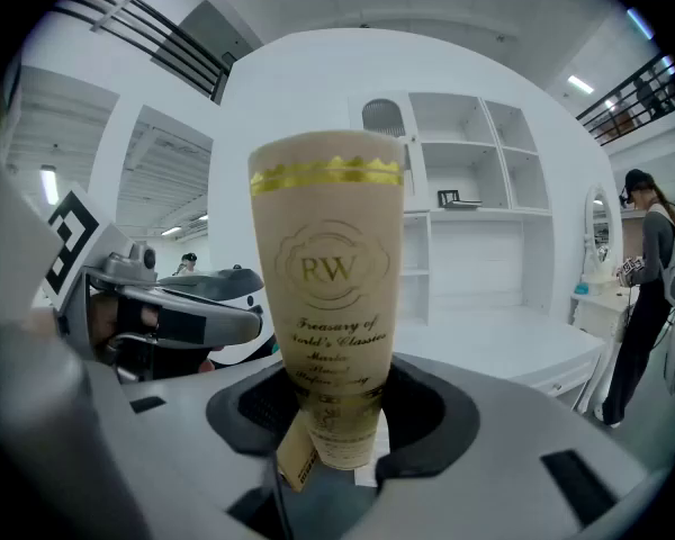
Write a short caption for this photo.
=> A gripper camera's wide view of a cream object with gold decoration in front of a white desk and shelves.
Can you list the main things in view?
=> A tall cream-coloured object with gold trim, black gripper jaws, a white desk with shelves, a mirror, a black-and-white marker and people in the background.
which one closer to camera, the book near x=326, y=278 or point x=448, y=246?
=> the book near x=326, y=278
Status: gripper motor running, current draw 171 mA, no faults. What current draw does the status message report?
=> 171 mA
Point x=205, y=223 and point x=224, y=239: which one is nearer to the camera?
=> point x=224, y=239
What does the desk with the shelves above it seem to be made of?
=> It looks like white-painted wood or board.
